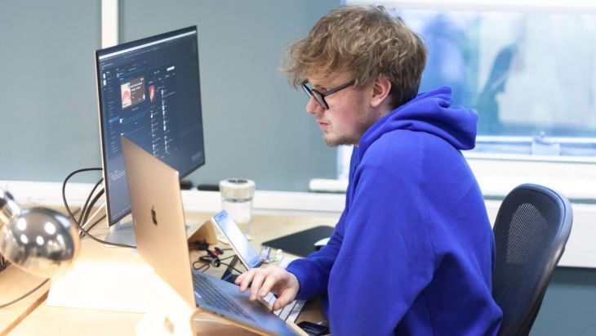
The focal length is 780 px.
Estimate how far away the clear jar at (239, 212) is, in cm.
227.7
